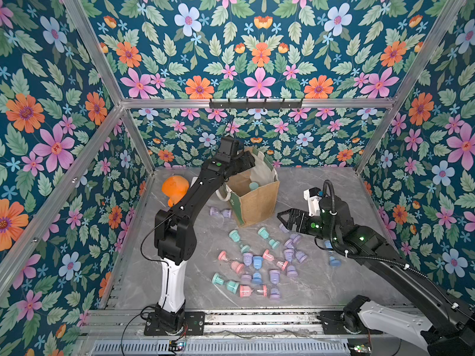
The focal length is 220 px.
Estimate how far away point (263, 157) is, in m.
0.960
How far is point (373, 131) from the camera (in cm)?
108.3
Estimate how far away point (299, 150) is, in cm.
117.9
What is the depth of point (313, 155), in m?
1.201
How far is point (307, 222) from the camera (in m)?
0.645
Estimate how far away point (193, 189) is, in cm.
60.0
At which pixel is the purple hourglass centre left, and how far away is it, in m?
(247, 257), 0.870 m
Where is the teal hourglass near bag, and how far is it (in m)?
(245, 249), 0.891 m
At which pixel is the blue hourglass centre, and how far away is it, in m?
(257, 260), 0.877 m
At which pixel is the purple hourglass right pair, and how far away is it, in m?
(301, 257), 0.872 m
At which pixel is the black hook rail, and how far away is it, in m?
(265, 105), 0.934 m
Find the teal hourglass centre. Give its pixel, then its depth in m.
(262, 231), 0.952 m
